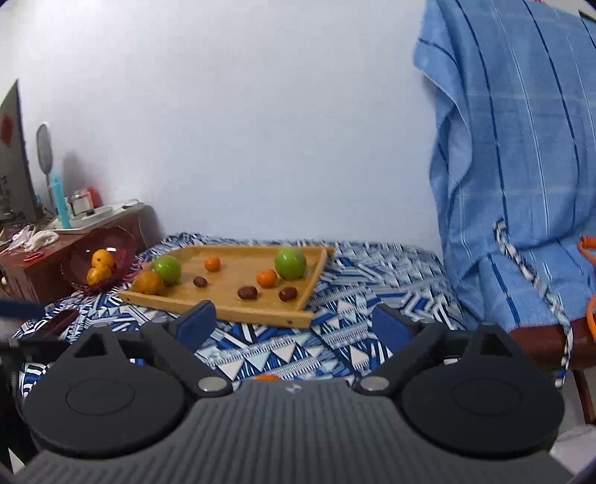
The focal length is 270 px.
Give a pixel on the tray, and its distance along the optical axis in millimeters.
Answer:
(224, 309), 383 millimeters

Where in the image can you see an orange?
(266, 377)

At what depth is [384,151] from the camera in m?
0.645

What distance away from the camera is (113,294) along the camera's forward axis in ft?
1.654

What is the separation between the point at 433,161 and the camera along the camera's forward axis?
585mm

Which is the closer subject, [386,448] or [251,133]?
[386,448]

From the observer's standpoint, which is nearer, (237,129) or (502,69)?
(502,69)

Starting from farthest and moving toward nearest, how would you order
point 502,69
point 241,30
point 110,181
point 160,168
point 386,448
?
point 110,181 > point 160,168 > point 241,30 > point 502,69 > point 386,448

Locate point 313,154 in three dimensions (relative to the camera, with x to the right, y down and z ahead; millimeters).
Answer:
(51, -214, 698)

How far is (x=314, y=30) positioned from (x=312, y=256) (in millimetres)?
576

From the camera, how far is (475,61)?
0.412 metres

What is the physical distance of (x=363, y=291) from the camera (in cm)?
45.3

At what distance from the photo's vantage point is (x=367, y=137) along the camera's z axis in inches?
25.35

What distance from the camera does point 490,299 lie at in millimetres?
348

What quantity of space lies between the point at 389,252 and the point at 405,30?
56.4 cm

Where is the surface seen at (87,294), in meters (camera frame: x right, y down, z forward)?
(-0.501, 0.139, 0.529)

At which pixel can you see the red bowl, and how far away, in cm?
(101, 261), 57.6 cm

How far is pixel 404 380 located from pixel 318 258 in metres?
0.468

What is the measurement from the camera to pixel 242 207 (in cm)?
80.6

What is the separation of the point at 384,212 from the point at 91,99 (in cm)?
120.9

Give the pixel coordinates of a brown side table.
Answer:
(34,268)
